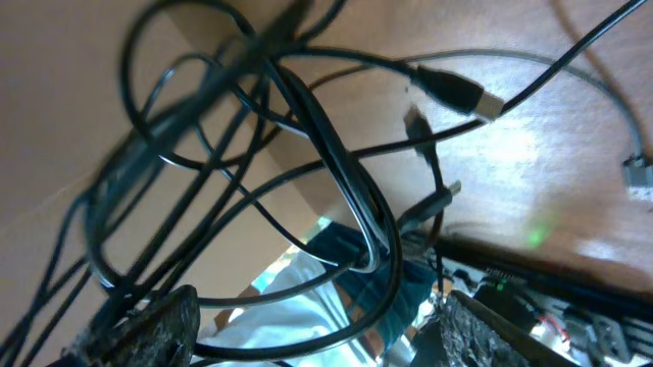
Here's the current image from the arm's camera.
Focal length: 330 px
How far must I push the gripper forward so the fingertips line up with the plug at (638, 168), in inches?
~4.7 in.
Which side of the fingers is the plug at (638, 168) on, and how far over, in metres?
Right by 0.196 m.
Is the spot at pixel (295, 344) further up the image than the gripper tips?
No.
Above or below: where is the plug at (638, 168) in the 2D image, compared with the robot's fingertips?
Above.
